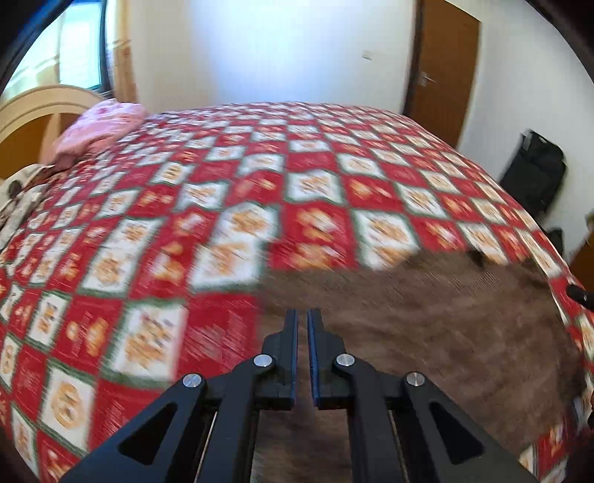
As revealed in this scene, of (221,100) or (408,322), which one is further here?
(221,100)

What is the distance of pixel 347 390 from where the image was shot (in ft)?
0.220

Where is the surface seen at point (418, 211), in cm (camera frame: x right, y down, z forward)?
(18.0, -6.7, 30.7)

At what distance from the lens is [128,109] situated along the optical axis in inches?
29.67

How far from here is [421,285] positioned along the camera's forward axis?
20.6cm

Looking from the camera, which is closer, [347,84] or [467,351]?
[467,351]

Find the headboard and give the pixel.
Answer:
(33, 115)

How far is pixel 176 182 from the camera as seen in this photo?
0.347 meters

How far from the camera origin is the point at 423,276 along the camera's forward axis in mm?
214

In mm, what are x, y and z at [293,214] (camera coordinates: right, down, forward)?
(-7, -54, 287)

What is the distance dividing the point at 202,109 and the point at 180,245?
3.632 ft

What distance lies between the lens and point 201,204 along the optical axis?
0.295 metres

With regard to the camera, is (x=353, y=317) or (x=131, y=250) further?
(x=131, y=250)

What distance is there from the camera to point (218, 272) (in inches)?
8.52

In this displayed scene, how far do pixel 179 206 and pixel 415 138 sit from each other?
73.2 cm

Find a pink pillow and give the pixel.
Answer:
(100, 130)

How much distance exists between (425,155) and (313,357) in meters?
0.609

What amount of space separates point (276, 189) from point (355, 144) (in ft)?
0.959

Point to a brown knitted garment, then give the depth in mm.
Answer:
(427, 327), 173 mm

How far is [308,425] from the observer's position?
124 millimetres
